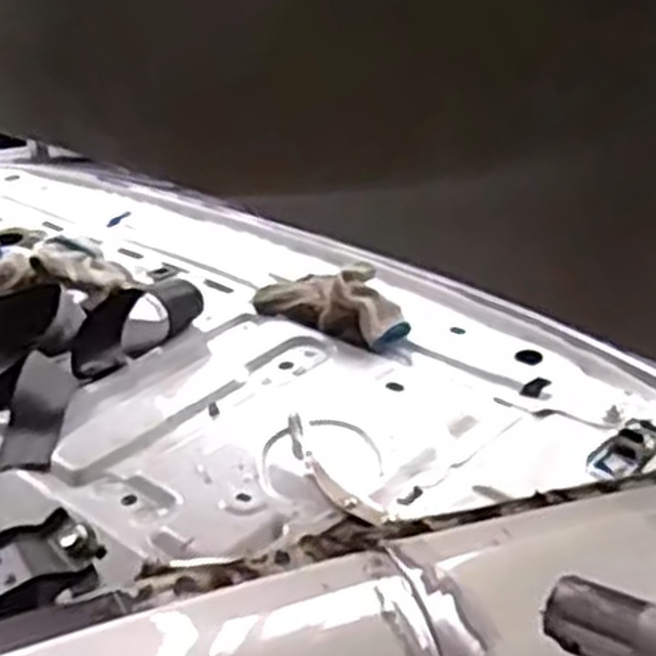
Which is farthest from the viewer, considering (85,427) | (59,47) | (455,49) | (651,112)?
(59,47)

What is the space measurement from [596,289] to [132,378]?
40.1 cm

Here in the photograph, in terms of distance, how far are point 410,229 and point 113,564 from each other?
0.297m

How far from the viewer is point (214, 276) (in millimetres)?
998

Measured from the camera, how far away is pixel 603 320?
24.42 inches

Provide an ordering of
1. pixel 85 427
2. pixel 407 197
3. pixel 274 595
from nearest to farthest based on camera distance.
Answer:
pixel 274 595
pixel 407 197
pixel 85 427

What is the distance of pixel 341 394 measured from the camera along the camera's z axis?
0.763 metres

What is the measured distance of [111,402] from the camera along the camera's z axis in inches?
31.52

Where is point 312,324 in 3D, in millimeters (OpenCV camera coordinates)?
(-14, -4, 868)

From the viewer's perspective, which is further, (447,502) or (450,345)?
(450,345)

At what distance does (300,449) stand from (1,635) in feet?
1.320

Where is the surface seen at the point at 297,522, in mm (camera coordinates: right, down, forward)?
(-19, 124, 636)

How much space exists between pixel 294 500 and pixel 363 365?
0.602 ft

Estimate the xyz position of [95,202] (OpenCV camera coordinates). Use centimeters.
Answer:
(-28.3, -15.3, 120.8)

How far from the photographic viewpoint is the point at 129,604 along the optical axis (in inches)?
13.04

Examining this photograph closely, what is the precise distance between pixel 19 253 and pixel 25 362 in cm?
19.3

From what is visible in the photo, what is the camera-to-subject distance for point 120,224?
3.762 ft

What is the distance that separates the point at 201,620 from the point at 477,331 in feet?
1.841

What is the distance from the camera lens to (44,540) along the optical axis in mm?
666

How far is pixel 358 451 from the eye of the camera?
2.286 feet

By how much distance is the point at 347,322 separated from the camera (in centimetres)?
83.8

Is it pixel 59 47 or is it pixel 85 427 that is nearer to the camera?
pixel 85 427

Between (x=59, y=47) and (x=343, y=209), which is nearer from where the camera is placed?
(x=343, y=209)
